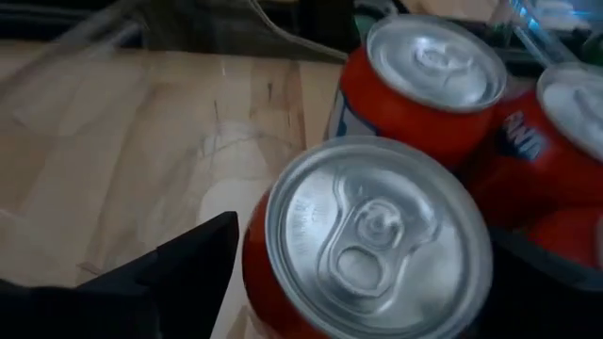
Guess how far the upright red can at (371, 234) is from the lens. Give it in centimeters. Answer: around 7.3 cm
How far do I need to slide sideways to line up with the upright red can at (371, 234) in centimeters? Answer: 0.5 cm to the right
